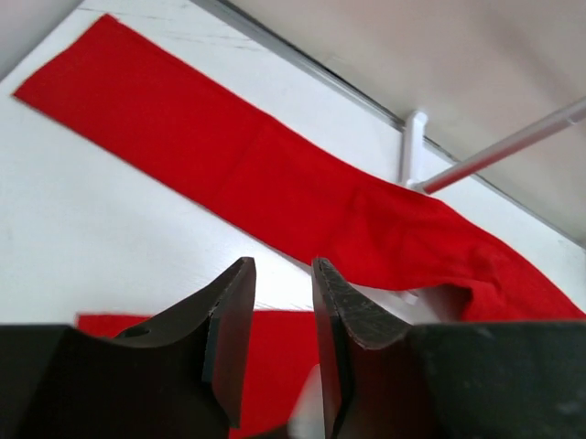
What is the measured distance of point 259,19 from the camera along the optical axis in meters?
0.595

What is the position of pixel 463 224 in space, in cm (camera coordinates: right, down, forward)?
(29.2, 0.0, 61.9)

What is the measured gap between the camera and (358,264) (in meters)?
0.501

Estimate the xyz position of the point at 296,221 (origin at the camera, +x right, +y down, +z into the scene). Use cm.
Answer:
(0.1, -0.4, 49.0)

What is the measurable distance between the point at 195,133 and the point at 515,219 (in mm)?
650

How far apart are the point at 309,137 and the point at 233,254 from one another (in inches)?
9.12

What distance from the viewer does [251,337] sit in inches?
16.05

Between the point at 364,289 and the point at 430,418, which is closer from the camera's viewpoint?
the point at 430,418

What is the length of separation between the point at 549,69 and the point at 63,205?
0.698 m

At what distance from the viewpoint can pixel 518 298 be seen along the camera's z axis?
630mm

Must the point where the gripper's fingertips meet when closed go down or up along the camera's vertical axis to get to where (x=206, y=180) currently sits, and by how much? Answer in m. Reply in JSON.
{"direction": "up", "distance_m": 0.072}

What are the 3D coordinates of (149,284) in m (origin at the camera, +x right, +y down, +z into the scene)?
(-0.156, 0.065, 0.382)

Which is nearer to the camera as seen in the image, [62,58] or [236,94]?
[62,58]

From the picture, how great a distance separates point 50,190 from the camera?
1.219 ft

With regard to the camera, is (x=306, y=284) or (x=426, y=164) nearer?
(x=306, y=284)

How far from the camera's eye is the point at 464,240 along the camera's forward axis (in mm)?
617

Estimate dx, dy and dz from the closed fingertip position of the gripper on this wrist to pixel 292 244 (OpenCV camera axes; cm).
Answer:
(0.2, 1.0, 32.6)

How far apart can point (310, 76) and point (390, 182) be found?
0.227 meters

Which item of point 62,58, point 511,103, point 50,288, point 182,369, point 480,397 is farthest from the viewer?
point 511,103

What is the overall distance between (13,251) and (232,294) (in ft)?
1.135

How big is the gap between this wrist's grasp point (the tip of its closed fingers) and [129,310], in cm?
28.1

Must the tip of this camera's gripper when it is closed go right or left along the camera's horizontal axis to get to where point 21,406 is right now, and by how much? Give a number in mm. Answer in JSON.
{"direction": "left", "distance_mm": 18}

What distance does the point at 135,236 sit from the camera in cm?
39.3

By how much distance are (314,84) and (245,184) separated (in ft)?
0.811

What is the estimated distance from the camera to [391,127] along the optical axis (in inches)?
25.92

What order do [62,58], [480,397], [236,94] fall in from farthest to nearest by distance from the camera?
[236,94] → [62,58] → [480,397]

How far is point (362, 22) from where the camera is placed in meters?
0.557
